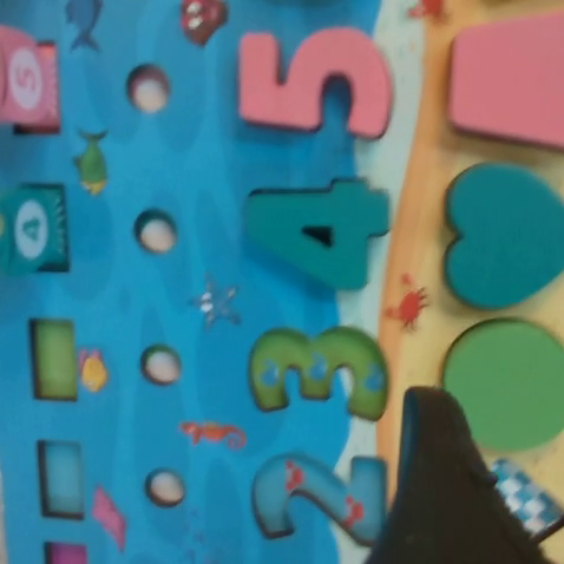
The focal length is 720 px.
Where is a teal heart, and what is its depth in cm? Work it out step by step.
Pixel: (520, 236)
Endpoints: (457, 178), (539, 288)
Span in pixels = sqrt((539 - 457)^2 + (288 - 178)^2) = 137 px
True span: about 3.5 cm
Distance = focal length * true span / span in pixels = 720 * 3.5 / 137 = 18.4 cm
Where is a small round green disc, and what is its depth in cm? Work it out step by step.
Pixel: (510, 374)
Endpoints: (479, 323), (547, 442)
Span in pixels = sqrt((547 - 479)^2 + (442 - 323)^2) = 137 px
True span: about 3.5 cm
Distance = focal length * true span / span in pixels = 720 * 3.5 / 137 = 18.4 cm
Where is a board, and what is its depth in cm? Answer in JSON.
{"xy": [229, 256], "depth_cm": 20.4}
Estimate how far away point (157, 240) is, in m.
0.208
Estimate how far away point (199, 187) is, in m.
0.203
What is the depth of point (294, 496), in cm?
21.2
